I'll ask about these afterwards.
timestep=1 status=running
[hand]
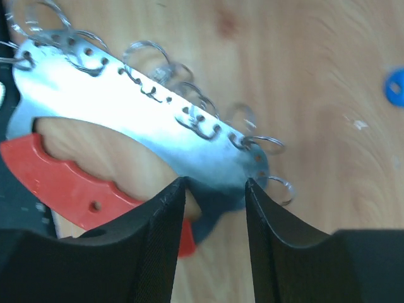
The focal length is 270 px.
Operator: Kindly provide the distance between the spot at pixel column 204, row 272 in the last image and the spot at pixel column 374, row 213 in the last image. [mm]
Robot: Roughly 105 mm in a straight line.
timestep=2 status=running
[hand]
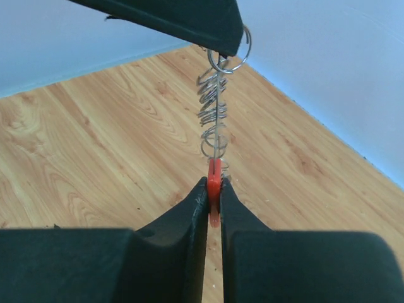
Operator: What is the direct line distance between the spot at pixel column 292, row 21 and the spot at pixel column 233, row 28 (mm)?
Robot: approx 612 mm
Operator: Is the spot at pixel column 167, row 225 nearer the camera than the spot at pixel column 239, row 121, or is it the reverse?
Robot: It's the spot at pixel column 167, row 225.
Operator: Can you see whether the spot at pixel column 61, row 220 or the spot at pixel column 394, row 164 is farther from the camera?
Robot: The spot at pixel column 394, row 164, by depth.
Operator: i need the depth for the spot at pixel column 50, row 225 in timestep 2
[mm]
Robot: 372 mm or so.
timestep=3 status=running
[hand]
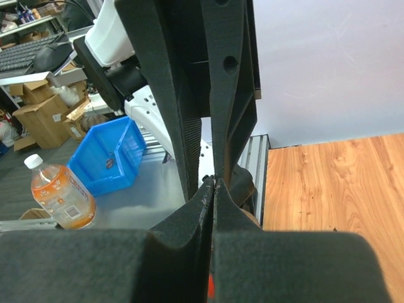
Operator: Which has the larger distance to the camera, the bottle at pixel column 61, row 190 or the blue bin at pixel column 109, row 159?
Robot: The blue bin, by depth.
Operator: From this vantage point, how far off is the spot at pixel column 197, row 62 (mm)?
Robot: 158 mm.
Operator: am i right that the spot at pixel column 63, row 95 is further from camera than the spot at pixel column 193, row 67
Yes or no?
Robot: yes
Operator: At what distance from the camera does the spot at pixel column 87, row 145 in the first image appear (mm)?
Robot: That's 155 mm.
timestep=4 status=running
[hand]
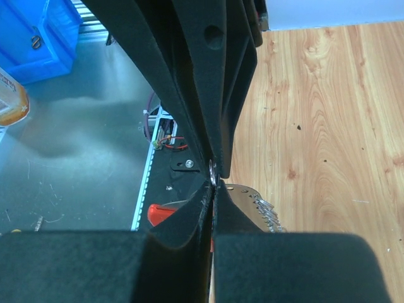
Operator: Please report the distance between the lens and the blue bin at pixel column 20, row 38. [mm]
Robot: 705 mm, roughly.
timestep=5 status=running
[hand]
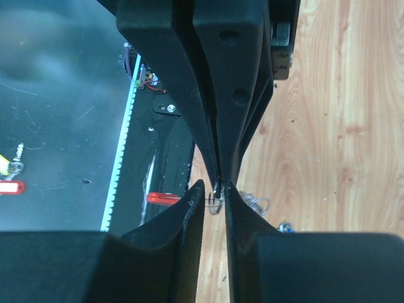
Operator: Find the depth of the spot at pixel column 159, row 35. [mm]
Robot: Roughly 94 mm.
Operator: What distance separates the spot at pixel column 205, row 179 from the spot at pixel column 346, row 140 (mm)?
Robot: I'd say 263 mm.
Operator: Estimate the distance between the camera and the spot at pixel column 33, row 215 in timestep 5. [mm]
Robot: Roughly 476 mm.
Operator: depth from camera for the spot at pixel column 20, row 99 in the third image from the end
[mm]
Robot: About 3679 mm.
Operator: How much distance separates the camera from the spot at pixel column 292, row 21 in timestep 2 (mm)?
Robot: I'd estimate 621 mm.
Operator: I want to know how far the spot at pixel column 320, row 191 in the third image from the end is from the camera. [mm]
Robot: I'd say 534 mm.
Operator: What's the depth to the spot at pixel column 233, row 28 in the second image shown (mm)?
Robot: Approximately 106 mm.
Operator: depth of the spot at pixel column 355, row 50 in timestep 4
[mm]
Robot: It's 506 mm away.
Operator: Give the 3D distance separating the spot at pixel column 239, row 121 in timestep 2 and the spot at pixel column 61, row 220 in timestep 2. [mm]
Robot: roughly 373 mm
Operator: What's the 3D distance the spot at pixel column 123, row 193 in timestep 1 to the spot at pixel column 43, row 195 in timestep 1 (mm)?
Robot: Straight line: 43 mm.
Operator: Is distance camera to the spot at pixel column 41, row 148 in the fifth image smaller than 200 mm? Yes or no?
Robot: no
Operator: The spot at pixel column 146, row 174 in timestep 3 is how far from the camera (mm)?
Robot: Approximately 797 mm.
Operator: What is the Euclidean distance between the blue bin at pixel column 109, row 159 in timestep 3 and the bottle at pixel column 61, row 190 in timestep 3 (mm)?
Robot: Around 282 mm, point to point.
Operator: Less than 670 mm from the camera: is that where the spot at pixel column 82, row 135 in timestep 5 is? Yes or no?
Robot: yes
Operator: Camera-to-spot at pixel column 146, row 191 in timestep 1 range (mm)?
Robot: It's roughly 155 mm from the lens.
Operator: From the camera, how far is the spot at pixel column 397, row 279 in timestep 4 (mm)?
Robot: Maybe 320 mm.
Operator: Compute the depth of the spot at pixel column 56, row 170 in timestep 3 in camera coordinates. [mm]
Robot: It's about 648 mm away.
